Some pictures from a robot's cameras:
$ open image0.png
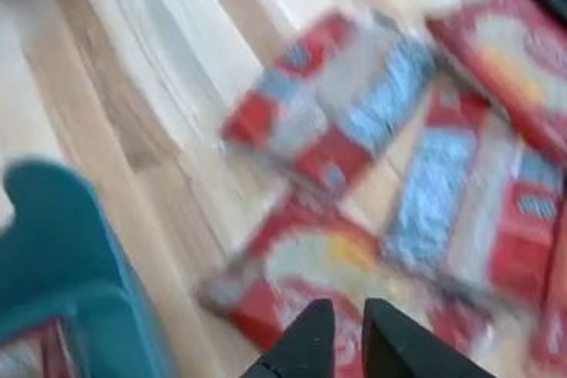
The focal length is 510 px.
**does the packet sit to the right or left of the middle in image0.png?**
right

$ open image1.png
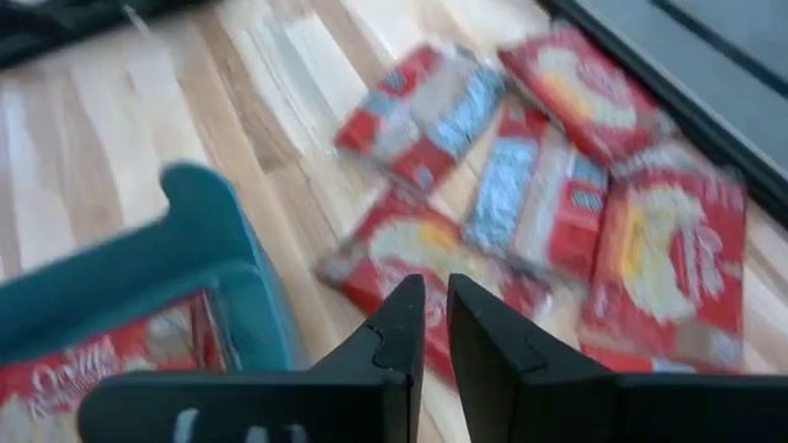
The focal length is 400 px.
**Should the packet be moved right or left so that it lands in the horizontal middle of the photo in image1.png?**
left

